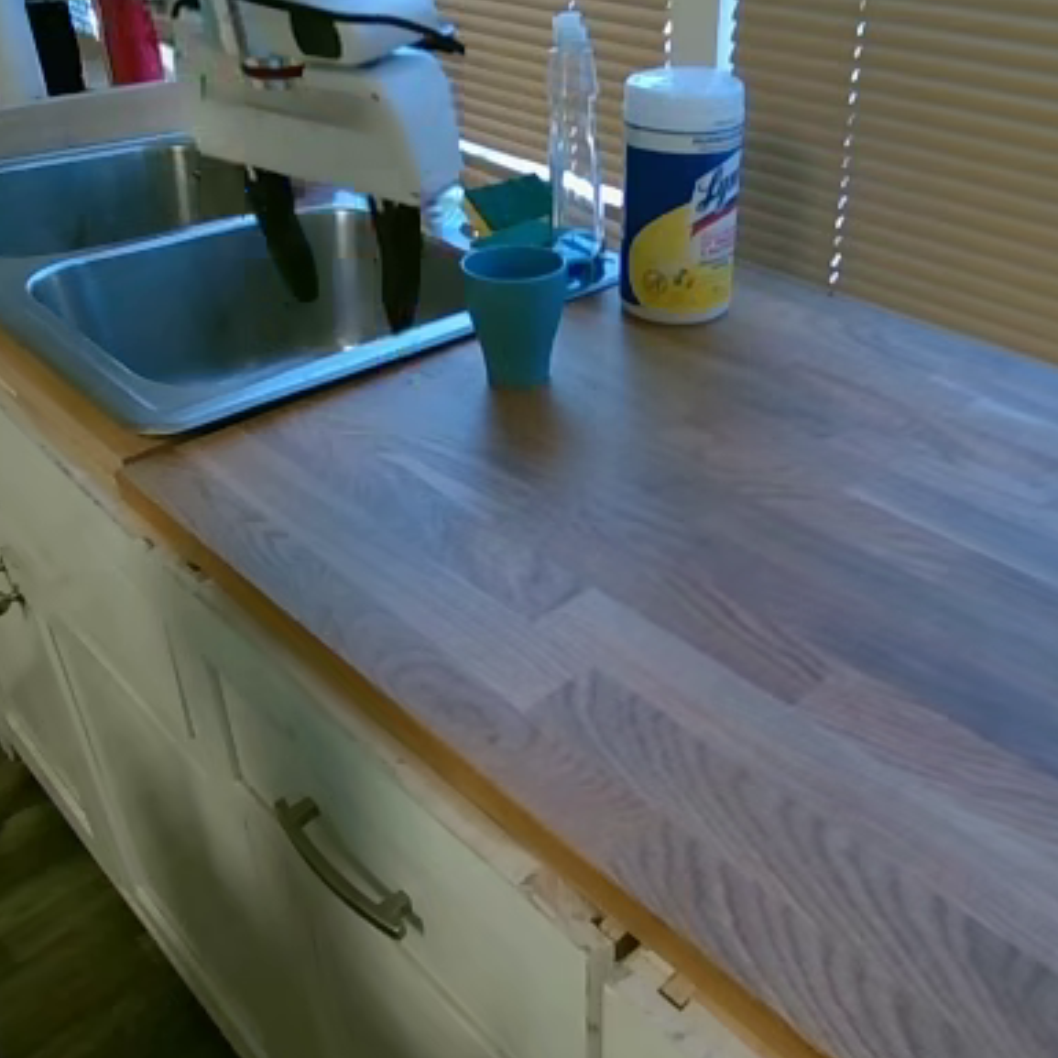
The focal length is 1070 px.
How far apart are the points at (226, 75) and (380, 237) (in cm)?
12.7
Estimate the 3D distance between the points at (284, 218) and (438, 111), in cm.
16.0
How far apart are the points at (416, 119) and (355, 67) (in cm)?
3.8
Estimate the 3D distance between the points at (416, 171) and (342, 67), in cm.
6.2
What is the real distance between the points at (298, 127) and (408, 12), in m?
0.102
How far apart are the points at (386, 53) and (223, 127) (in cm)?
15.6
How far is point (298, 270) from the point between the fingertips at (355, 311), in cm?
4.7
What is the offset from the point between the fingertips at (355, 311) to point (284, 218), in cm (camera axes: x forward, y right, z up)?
-2.0, -4.0, 5.6
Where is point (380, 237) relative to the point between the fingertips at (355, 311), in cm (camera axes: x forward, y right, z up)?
-7.0, 3.0, 3.2
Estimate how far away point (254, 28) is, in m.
0.546
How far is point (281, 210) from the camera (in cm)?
66.9
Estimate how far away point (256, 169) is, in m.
0.654
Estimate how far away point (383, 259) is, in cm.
63.2
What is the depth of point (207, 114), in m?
0.642
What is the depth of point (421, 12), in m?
0.549
